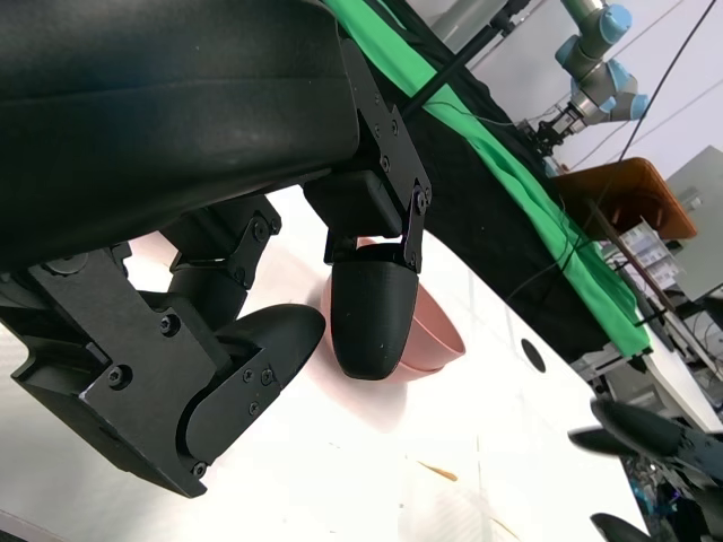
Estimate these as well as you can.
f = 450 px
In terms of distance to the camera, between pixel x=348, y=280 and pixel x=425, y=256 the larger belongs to pixel x=425, y=256.
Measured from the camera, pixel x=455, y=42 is 1648 mm away.
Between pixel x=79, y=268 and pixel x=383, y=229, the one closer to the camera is pixel x=79, y=268.
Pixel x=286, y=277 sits 367 mm from the camera.
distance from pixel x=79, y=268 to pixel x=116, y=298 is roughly 8 mm
